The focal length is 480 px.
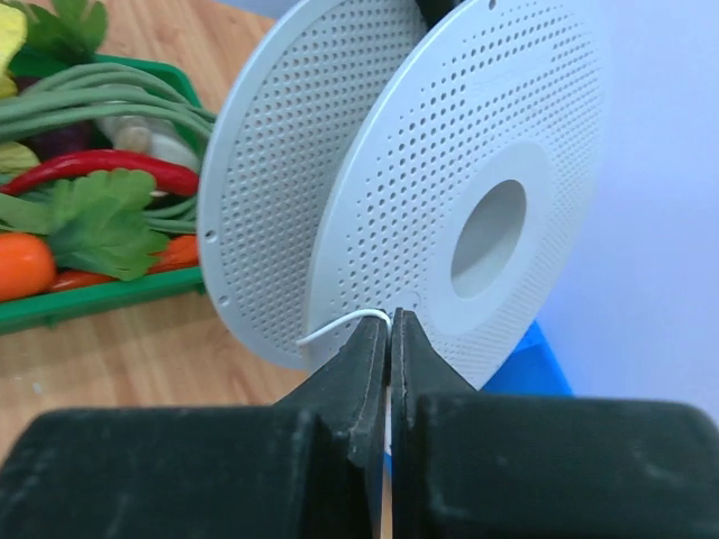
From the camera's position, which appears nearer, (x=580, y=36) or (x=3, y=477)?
(x=3, y=477)

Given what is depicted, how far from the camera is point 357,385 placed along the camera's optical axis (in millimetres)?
88

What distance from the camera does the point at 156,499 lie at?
0.103ft

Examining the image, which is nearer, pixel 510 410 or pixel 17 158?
pixel 510 410

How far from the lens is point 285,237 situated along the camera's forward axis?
196 mm

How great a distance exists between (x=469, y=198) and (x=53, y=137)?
1.270 feet

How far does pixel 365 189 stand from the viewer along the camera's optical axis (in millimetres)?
139

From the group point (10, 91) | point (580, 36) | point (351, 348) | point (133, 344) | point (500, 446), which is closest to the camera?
point (500, 446)

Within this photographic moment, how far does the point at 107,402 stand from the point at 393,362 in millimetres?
353

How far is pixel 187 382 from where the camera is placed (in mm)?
425

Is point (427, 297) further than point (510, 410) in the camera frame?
Yes

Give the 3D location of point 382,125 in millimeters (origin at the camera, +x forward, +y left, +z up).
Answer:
(134, -7, 40)

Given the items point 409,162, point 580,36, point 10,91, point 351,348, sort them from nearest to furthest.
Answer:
point 351,348 → point 409,162 → point 580,36 → point 10,91

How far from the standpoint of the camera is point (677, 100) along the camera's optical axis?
491 millimetres

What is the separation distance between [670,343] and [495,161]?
47.3 cm

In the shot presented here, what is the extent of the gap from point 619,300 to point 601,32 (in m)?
0.44

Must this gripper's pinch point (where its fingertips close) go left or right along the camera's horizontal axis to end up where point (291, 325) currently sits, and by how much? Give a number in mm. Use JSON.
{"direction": "left", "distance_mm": 33}

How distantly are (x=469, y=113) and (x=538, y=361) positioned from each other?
1.631 ft

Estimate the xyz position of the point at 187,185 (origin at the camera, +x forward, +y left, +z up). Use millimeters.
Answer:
(460, 160, 78)

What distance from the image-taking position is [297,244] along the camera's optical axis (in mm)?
201

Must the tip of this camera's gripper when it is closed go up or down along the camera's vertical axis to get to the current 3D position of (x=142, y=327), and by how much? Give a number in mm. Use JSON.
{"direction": "down", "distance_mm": 33}

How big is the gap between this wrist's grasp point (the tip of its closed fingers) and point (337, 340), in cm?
1.4

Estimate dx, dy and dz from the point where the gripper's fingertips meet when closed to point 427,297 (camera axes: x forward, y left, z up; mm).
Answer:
(32, -23, 7)

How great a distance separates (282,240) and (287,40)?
73mm

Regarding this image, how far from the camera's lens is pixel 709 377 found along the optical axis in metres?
0.50

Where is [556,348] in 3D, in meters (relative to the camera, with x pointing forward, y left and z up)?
(0.609, -0.256, -0.102)

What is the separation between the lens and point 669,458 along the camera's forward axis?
3.0 centimetres
